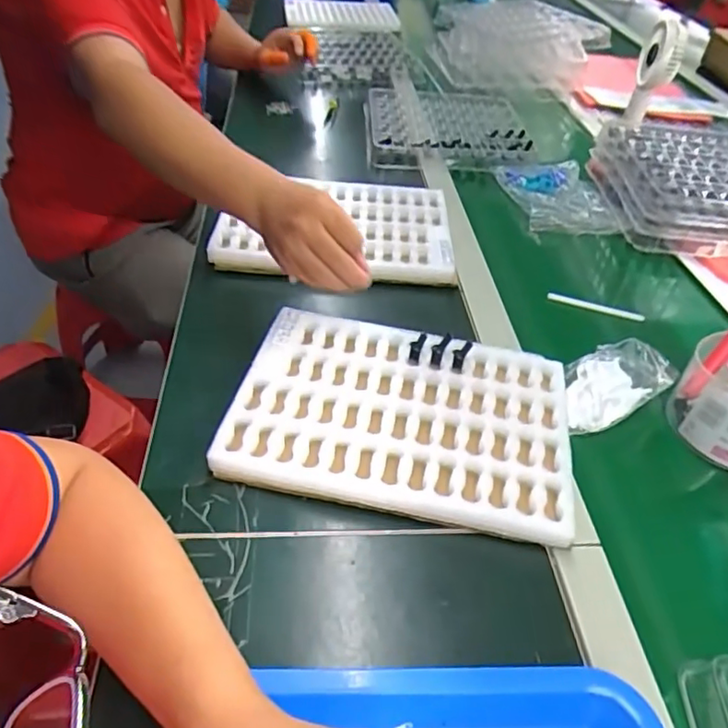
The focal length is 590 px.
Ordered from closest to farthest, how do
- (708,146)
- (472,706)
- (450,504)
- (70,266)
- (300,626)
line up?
(472,706) → (300,626) → (450,504) → (708,146) → (70,266)

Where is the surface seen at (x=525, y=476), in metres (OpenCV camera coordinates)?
(0.124, 0.087, 0.451)

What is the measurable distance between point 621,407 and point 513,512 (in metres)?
0.179

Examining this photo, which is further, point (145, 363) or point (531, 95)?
point (145, 363)

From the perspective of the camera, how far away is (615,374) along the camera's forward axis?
0.541 metres

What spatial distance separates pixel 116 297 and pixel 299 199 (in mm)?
599

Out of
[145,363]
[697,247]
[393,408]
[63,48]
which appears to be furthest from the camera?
[145,363]

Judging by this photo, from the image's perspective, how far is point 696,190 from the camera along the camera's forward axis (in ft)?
2.403

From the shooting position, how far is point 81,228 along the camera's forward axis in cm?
93.6

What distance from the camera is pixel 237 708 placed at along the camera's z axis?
0.834 feet

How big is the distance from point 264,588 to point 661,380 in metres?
0.397

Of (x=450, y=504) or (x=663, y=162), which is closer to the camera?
(x=450, y=504)

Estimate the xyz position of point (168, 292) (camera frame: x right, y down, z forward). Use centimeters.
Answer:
(-33.6, -12.3, 100.9)

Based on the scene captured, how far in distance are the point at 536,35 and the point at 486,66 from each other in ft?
0.327

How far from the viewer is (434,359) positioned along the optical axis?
0.549m

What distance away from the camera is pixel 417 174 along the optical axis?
86.9 centimetres

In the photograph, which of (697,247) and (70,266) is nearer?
(697,247)

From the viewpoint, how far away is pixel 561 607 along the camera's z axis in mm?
408

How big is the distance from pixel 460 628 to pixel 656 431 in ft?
0.979

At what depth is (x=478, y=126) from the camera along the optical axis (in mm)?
943

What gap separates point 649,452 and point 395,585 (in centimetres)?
30.4

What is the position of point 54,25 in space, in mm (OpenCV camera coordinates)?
(-316, -346, 600)

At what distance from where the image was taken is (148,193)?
36.98 inches
